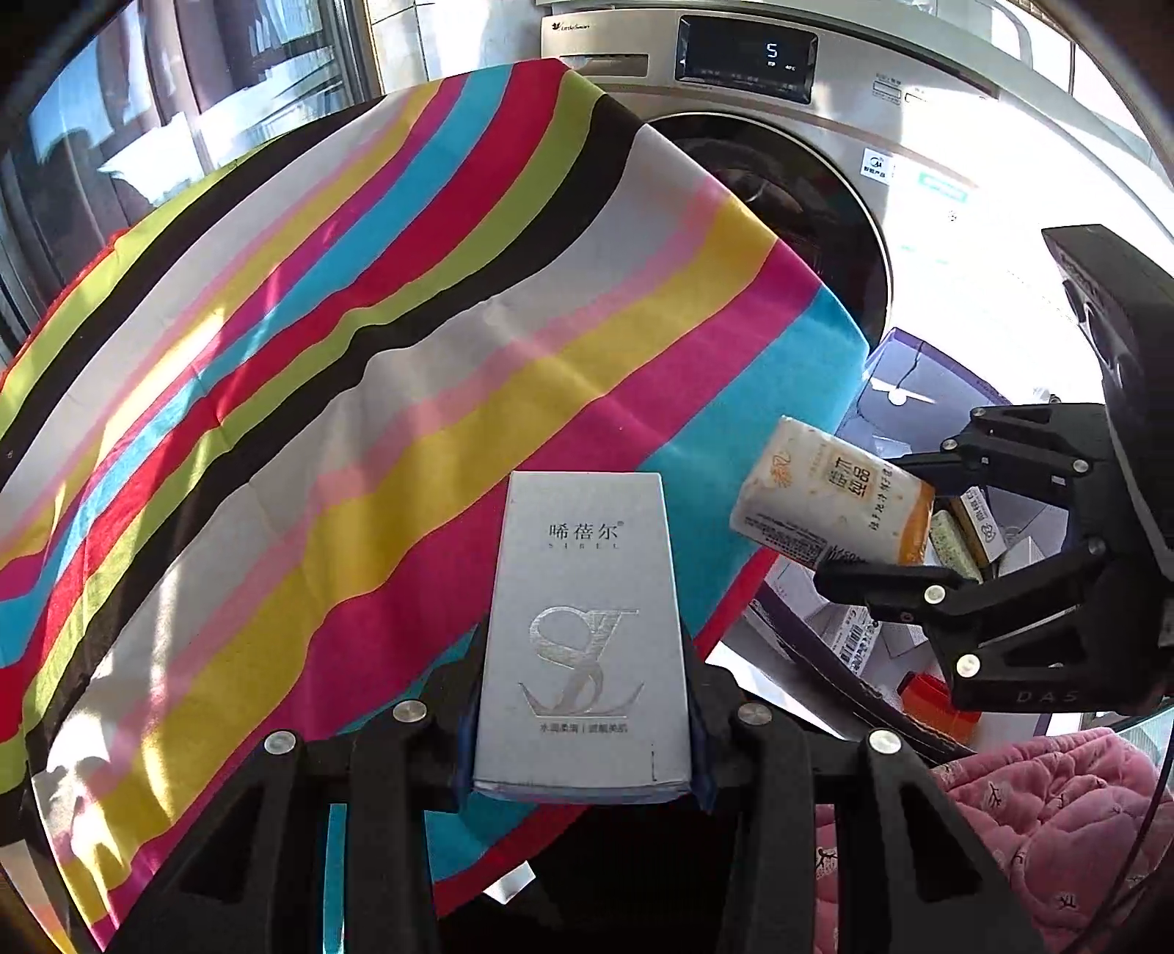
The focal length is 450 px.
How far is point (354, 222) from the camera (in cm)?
37.1
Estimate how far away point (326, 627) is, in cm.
18.5
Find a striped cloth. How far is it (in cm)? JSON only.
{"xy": [266, 428], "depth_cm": 26.3}
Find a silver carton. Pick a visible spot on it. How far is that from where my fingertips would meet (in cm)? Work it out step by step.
Where the fingertips would meet: at (578, 620), depth ≈ 13.1 cm
Silver carton: at (585, 710), depth ≈ 8.7 cm
Forward = object depth − fingertip depth = 8.7 − 13.1 = -4.4 cm
Right of the fingertips ≈ 0.1 cm
Down from the fingertips ≈ 0.9 cm
Total distance = √(forward² + right² + down²) = √((-4.4)² + 0.1² + 0.9²) = 4.5 cm
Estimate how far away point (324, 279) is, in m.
0.359
